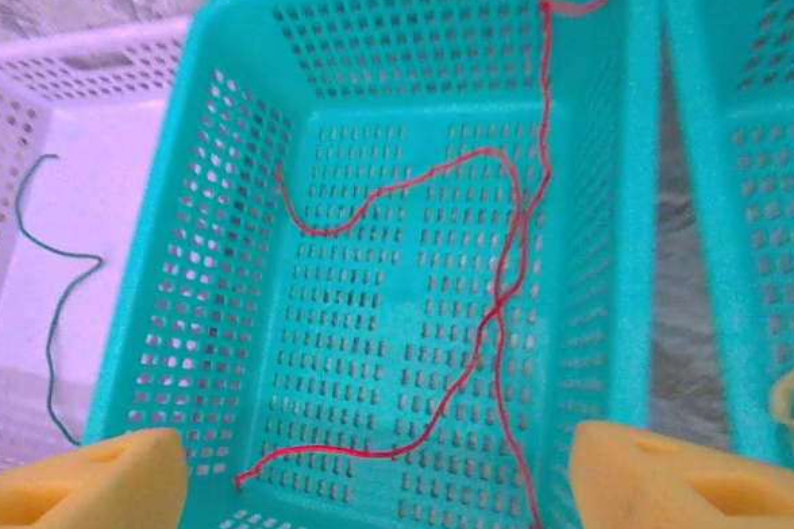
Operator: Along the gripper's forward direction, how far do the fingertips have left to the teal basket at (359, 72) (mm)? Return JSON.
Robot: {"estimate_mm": 303}
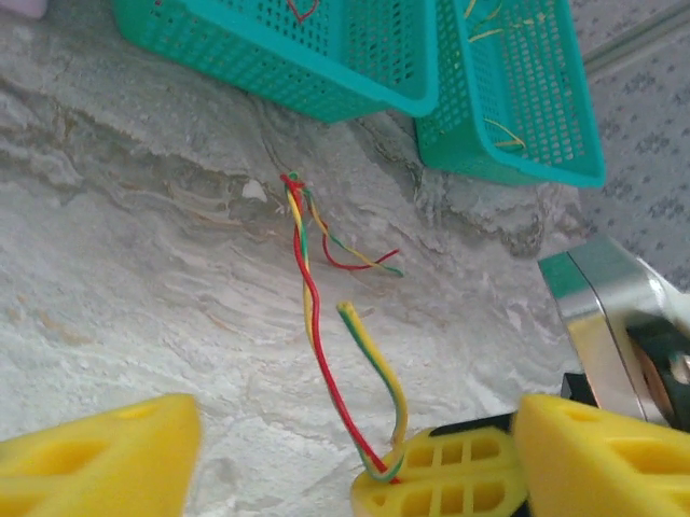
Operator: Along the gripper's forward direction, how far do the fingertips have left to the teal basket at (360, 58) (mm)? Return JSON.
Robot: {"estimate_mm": 390}
